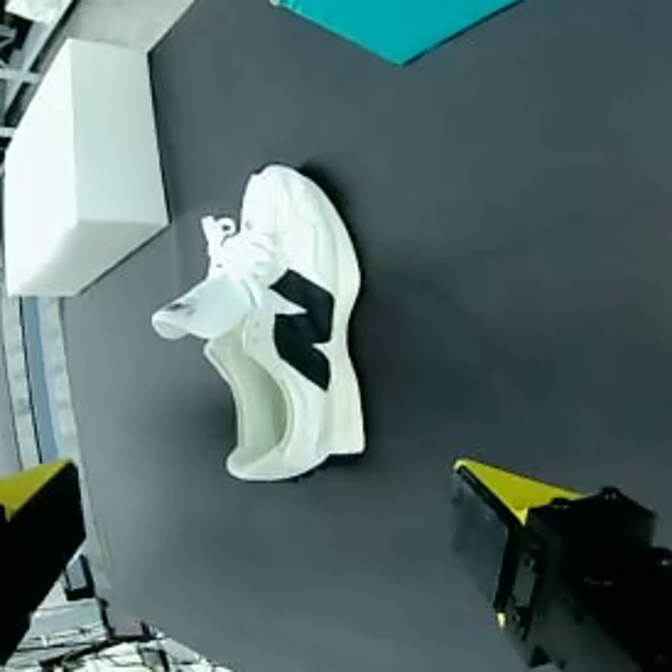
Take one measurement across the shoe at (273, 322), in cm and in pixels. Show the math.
Actual span ≈ 24.5 cm
Edge pixels: (220, 220), (341, 453)
Apparent span = √((341 − 220)² + (453 − 220)²) = 263 px
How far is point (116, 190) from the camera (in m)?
0.660
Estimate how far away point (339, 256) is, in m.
0.458
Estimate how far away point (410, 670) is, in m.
0.399
